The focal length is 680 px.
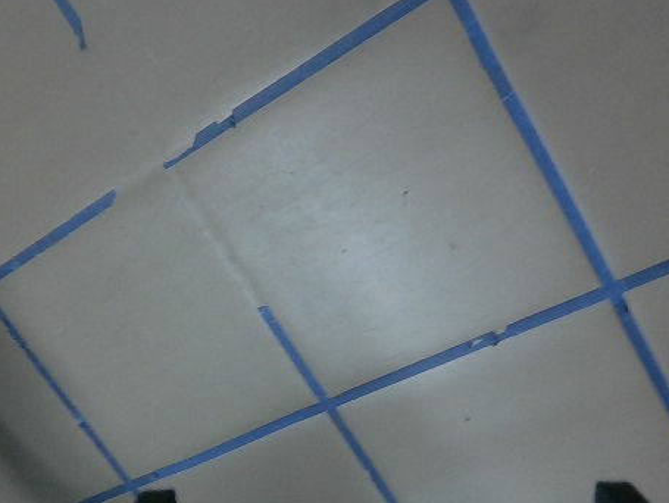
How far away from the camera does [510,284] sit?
49.9 cm

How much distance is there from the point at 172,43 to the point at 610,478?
1.547ft

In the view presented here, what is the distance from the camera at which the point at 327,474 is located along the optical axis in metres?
0.607

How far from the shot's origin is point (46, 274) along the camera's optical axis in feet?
1.970

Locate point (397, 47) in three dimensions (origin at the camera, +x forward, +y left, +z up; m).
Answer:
(0.457, -0.042, 0.136)

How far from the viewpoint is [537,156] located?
46.1cm

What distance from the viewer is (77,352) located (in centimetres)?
62.5

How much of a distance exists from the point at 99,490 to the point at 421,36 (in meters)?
0.538

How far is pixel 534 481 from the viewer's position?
0.558 m

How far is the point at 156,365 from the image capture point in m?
0.608

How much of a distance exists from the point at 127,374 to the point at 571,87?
1.451 ft

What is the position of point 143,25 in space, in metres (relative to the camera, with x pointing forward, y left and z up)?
(0.494, 0.138, 0.163)

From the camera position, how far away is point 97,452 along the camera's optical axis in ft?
2.190

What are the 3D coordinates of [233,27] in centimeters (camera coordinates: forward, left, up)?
(47.9, 7.1, 15.7)

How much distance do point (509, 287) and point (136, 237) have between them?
0.301 metres

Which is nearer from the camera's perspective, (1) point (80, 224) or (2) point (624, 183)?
(2) point (624, 183)

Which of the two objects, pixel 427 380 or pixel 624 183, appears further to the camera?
pixel 427 380

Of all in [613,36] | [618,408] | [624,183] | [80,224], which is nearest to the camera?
[613,36]

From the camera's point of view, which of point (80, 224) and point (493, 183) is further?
point (80, 224)

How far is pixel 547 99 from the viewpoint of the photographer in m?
0.446

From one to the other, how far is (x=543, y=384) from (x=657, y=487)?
0.124 m

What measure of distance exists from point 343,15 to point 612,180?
0.210 meters

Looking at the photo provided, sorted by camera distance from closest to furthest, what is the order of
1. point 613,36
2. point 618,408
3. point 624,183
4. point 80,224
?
point 613,36
point 624,183
point 618,408
point 80,224
